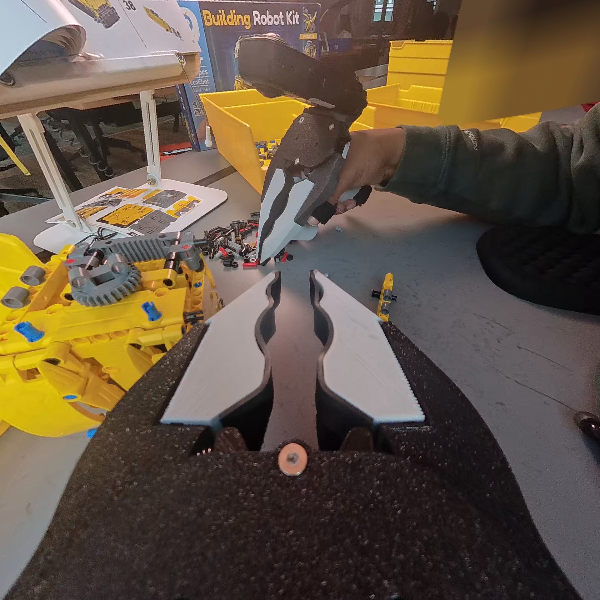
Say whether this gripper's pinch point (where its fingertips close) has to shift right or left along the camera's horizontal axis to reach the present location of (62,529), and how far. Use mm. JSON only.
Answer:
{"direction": "left", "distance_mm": 43}

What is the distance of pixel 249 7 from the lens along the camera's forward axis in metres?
0.465

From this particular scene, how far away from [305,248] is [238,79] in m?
0.462

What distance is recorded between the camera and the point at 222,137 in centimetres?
47.4

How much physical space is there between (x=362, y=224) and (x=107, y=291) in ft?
1.029

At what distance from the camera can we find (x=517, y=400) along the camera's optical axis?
0.184m

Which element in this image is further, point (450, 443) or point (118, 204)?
point (118, 204)

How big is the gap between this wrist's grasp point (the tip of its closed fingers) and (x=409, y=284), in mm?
165

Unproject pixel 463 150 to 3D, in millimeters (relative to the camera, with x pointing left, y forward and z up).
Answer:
(-174, 267, 159)

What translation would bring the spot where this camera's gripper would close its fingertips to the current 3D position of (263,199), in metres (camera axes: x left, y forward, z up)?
(0.041, 0.130, 0.098)

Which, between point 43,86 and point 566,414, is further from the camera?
point 43,86

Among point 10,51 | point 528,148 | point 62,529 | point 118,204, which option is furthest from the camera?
point 118,204

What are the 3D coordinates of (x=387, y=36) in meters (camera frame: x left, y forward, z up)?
(-1.104, 3.193, 3.343)

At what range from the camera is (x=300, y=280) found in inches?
10.86

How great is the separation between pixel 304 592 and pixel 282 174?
0.960ft

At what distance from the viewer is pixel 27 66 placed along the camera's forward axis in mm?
188

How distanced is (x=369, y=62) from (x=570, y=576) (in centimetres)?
453.3

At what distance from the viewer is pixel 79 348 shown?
0.370 ft

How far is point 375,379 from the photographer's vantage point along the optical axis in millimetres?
74

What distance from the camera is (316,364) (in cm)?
20.5

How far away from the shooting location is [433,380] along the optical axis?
2.91 inches

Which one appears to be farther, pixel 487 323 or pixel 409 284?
pixel 409 284

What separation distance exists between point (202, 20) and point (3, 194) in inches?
79.82

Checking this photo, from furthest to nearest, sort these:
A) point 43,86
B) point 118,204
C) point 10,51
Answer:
point 118,204, point 43,86, point 10,51

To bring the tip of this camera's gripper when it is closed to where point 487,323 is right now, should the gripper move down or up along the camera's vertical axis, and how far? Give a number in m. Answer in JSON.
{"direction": "down", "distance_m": 0.036}

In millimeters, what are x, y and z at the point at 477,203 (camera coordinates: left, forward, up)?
(-209, 296, 113)

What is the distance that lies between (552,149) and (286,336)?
1.106ft
